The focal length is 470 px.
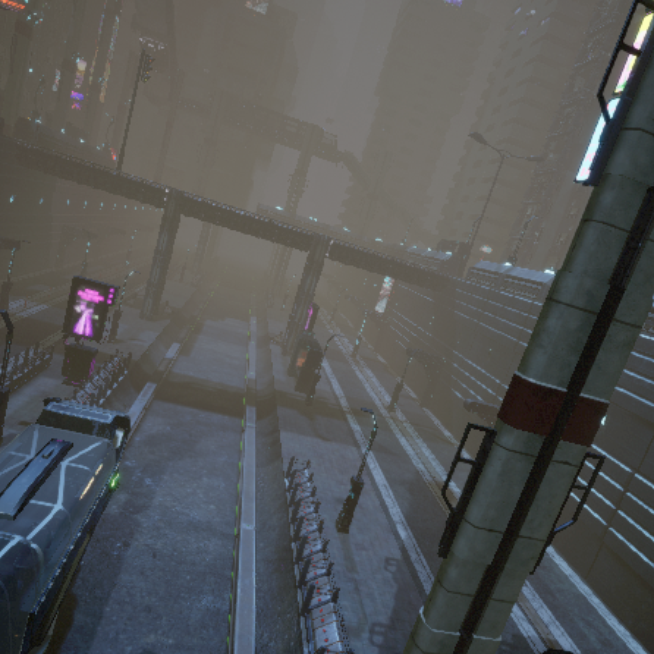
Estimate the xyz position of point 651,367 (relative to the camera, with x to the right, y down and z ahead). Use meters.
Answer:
(15.13, 1.90, 22.17)

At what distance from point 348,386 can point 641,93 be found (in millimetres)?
34507

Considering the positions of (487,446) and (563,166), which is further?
(563,166)

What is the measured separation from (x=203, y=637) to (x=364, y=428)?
1987 cm

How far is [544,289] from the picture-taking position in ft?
105

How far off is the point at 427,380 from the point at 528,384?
116 feet

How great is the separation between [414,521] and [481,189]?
65.7 m

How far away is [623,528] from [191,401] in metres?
25.1

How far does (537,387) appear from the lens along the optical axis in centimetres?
1021

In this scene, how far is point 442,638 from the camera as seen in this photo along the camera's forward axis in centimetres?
1146

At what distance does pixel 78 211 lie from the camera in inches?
2174

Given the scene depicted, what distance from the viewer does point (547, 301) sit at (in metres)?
10.3

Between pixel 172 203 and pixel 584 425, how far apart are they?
39.5 meters

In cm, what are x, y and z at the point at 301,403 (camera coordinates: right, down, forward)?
(-190, 565, 3418)

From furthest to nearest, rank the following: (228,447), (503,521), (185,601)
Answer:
(228,447)
(185,601)
(503,521)

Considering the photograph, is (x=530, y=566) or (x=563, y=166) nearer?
(x=530, y=566)

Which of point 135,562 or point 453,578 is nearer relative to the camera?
point 453,578

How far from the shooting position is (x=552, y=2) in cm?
7100

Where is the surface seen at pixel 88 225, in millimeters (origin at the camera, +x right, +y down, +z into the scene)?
(-30308, -12896, 59189)

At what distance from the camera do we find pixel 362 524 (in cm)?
2154

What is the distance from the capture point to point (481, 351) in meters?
37.1

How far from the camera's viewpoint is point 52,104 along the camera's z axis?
210ft

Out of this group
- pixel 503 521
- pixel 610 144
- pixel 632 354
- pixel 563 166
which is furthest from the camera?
pixel 563 166
